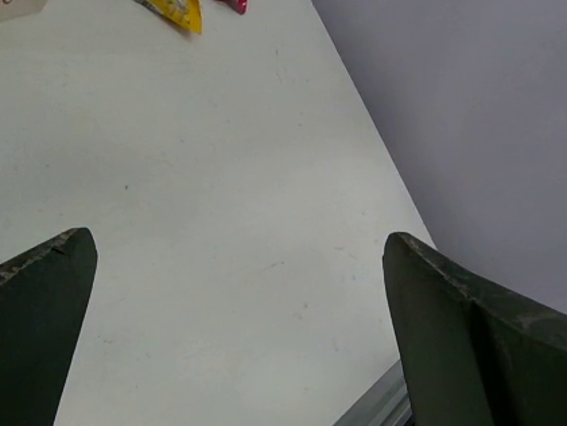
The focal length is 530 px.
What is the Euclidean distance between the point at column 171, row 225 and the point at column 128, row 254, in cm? about 5.3 centimeters
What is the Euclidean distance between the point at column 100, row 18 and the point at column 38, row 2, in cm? about 7.0 centimeters
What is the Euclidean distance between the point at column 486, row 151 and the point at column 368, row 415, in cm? about 43.3 centimeters
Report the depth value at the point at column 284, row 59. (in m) about 0.694 meters
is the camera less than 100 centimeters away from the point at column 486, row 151 yes
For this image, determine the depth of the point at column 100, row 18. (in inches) about 18.9 inches
